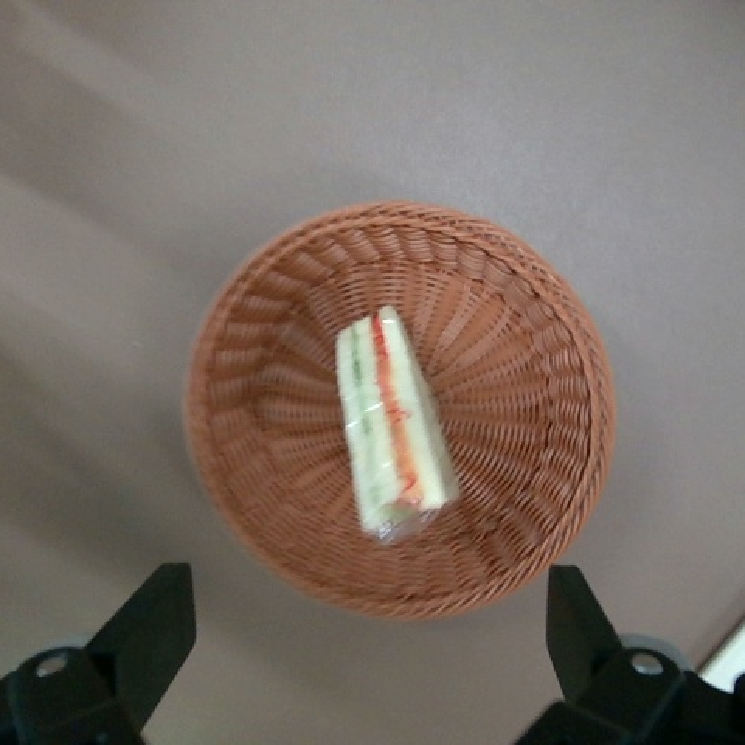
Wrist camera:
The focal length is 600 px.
the basket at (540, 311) vert. offset from the gripper's centerline, wrist cam: up by 5.8 centimeters
the sandwich distance along gripper axis: 20.7 centimeters
the basket lateral side relative to the gripper: right
the basket along-axis offset from the gripper tips: 24.8 centimeters
